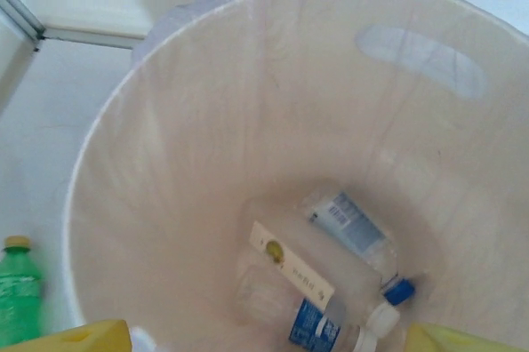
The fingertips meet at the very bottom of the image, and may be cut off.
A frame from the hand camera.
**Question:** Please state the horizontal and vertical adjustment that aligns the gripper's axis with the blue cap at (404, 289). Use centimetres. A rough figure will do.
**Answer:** right by 15; down by 17

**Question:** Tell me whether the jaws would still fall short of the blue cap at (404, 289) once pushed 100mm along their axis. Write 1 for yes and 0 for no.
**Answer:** 1

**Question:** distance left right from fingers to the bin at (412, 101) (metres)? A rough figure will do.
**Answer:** right by 0.11

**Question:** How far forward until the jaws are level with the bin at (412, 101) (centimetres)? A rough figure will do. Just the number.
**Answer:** 20

